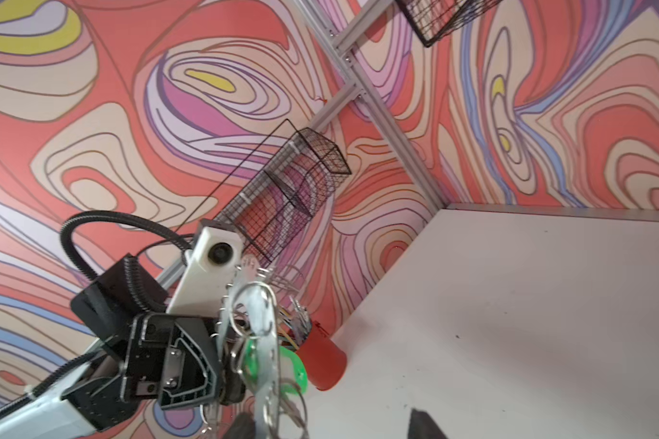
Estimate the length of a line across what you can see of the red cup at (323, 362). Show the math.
Actual size ≈ 11.0 cm
Edges: (304, 341), (338, 380)
Apparent size = √((338 − 304)² + (380 − 341)²) = 52 px
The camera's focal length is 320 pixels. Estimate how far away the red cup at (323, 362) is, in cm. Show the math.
Depth = focal length × actual size ÷ apparent size = 320 × 11.0 ÷ 52 = 67.7 cm
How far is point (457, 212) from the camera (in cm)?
80.4
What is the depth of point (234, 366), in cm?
22.6
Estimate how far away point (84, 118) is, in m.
0.625
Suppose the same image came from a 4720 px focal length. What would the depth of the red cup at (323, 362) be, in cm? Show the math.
Depth = focal length × actual size ÷ apparent size = 4720 × 11.0 ÷ 52 = 998.5 cm
